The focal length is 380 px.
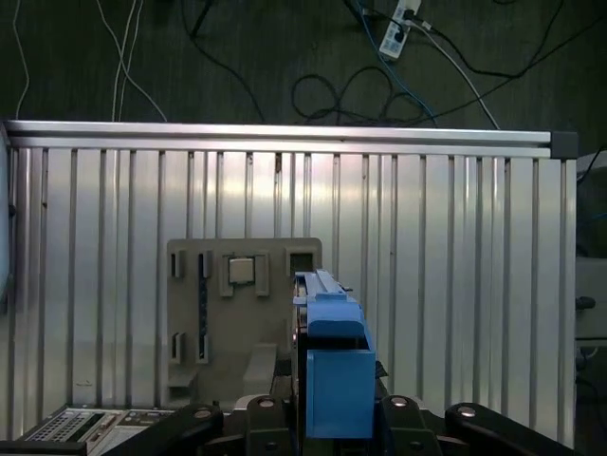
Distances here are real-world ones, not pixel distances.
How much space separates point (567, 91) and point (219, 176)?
1479mm

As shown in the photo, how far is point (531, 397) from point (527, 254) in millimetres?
201

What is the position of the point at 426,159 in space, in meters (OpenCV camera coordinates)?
(0.174, -0.101, 0.522)

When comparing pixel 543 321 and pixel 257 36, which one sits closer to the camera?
pixel 543 321

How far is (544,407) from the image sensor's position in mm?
519

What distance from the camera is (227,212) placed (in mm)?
515

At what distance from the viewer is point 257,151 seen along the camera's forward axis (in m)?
0.519

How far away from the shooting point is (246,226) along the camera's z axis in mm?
517

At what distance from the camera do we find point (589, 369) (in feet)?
4.479

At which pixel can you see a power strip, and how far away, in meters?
(394,32), 1.348 meters

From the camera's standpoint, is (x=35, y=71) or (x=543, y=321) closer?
(x=543, y=321)

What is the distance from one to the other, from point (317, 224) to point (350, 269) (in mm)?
76

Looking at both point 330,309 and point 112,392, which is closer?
point 330,309

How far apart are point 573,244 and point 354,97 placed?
3.288ft

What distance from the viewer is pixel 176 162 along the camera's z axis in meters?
0.516

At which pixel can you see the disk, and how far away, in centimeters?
(334,365), 11.0 centimeters

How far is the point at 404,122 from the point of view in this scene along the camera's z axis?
1.371m

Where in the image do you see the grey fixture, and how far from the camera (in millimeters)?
[242,324], 505 millimeters

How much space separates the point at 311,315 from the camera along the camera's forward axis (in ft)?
0.389

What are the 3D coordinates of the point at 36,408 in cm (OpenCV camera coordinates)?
(-36.1, 23.9, 50.7)
